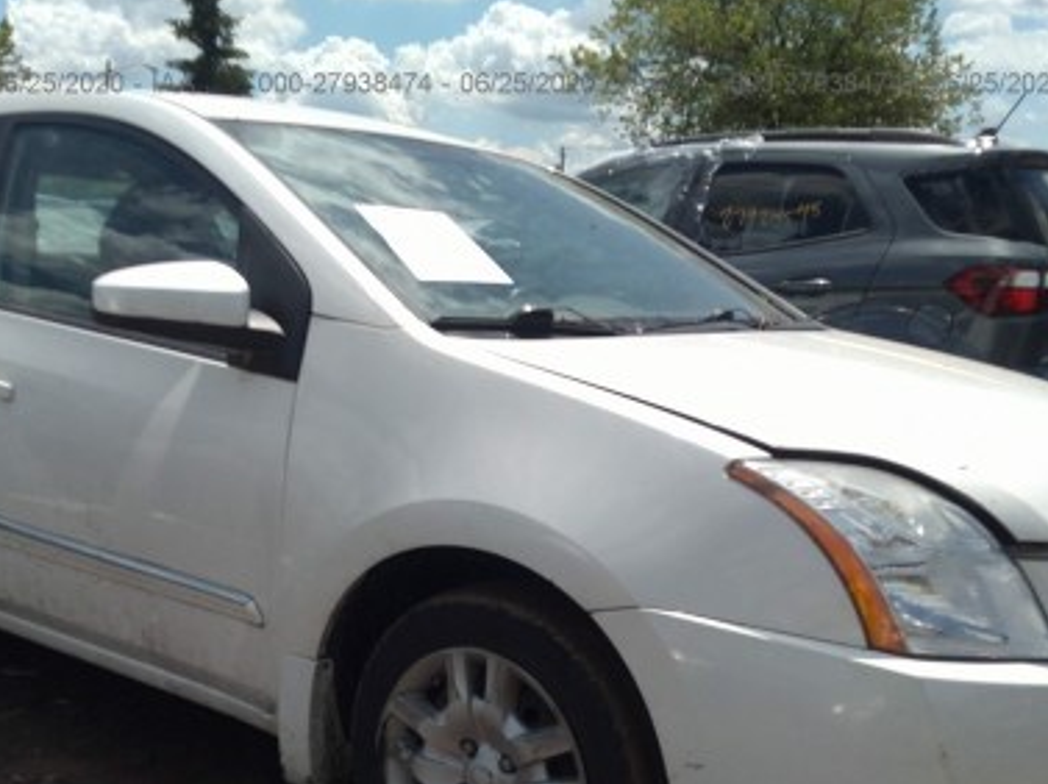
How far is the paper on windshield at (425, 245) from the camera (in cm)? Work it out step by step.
Edges: (356, 206), (512, 285)
Real size ≈ 39.3 cm
Apparent size = √((512 - 356)² + (285 - 206)²) = 175 px
Focal length ≈ 1380 px
Depth = focal length · real size / apparent size = 1380 · 39.3 / 175 = 309.9 cm
